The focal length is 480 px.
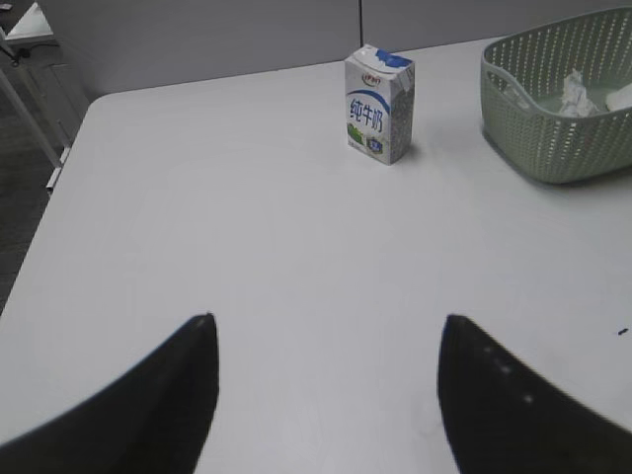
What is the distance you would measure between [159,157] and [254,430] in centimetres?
33.4

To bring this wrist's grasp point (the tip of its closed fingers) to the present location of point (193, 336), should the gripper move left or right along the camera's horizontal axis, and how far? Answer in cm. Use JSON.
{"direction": "left", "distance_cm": 2.9}

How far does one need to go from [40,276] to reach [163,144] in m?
0.200

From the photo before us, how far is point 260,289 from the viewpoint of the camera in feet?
1.356

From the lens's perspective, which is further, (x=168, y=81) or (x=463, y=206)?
(x=168, y=81)

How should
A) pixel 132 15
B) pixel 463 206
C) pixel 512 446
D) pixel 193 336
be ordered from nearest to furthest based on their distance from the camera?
pixel 512 446 < pixel 193 336 < pixel 463 206 < pixel 132 15

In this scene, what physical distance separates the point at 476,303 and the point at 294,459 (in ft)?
0.596

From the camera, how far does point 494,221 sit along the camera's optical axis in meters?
0.448

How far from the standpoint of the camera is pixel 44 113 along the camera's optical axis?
6.272ft

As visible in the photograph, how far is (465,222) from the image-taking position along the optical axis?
0.449 m

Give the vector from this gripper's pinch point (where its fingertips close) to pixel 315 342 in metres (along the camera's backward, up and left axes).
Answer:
(-0.255, -0.058, 0.003)

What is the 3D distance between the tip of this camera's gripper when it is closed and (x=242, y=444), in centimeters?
24.1

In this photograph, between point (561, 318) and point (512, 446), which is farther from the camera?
point (561, 318)

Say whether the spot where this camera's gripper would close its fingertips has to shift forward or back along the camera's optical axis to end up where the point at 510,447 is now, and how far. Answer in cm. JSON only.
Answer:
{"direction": "back", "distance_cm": 4.0}

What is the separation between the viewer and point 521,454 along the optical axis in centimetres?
7.5

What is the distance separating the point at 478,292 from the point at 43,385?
1.121 feet

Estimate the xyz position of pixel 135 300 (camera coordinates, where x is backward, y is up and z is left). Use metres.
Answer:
(-0.414, -0.068, 0.153)

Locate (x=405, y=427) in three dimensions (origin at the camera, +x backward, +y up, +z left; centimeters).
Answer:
(-32.6, -13.8, -5.9)

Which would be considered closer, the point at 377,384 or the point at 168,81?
the point at 377,384

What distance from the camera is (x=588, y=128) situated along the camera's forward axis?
1.278ft

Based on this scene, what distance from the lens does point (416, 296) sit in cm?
39.7

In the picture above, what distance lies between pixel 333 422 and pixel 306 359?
0.050m

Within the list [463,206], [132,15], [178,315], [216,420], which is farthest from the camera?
[132,15]

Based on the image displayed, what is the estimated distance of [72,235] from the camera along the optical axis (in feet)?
1.553

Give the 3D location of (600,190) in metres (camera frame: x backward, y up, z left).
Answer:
(-0.466, 0.029, -0.270)

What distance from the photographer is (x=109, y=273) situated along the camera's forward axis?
43.8 cm

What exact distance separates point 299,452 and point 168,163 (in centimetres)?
34.6
